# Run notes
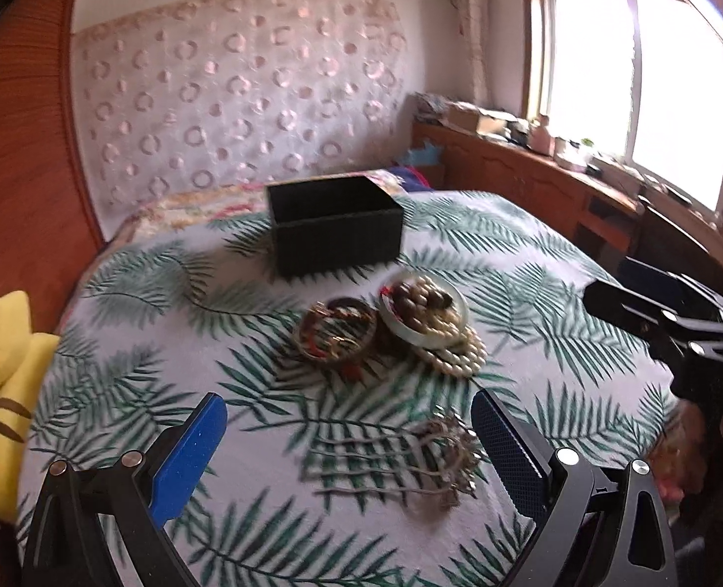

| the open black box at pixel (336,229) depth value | 270 mm. |
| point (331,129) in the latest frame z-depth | 1935 mm. |
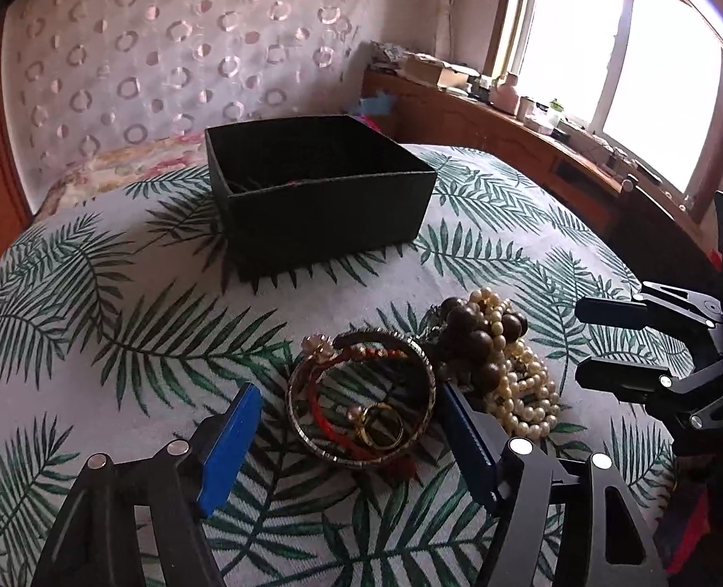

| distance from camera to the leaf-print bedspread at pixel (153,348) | 126 mm. |
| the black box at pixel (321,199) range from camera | 150 mm. |
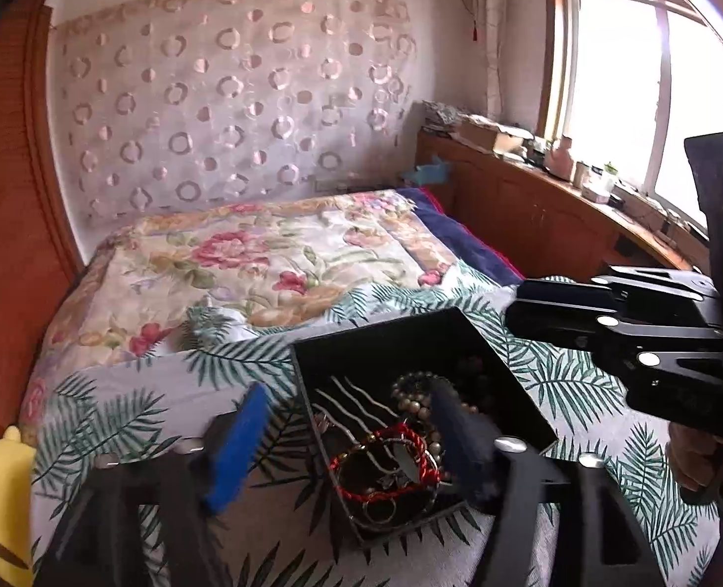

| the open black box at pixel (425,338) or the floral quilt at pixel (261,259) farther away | The floral quilt. |
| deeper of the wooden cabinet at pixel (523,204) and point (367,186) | Point (367,186). |
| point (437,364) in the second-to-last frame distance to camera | 130 mm. |
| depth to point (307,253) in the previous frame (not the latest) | 173 mm. |
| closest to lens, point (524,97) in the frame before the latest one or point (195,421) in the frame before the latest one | Point (195,421) in the frame before the latest one. |
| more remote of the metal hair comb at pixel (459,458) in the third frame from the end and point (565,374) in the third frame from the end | Point (565,374) in the third frame from the end. |
